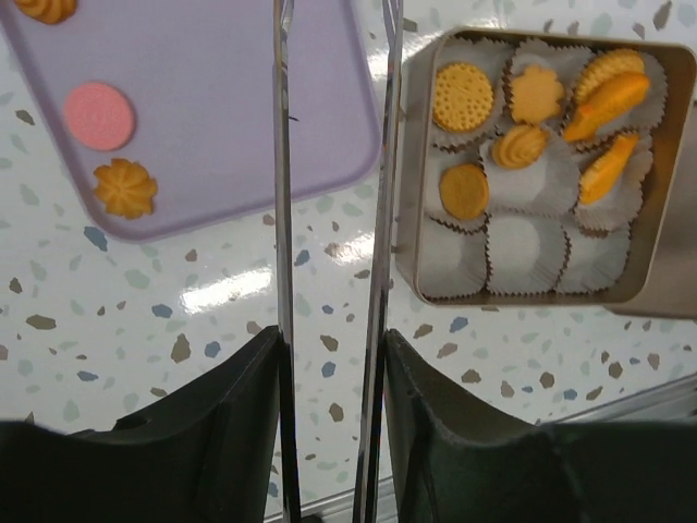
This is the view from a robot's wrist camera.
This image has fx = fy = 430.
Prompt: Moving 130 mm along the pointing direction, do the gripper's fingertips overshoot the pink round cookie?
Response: no

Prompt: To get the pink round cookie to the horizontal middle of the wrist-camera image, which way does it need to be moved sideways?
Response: right

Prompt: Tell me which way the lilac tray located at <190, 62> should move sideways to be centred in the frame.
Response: right

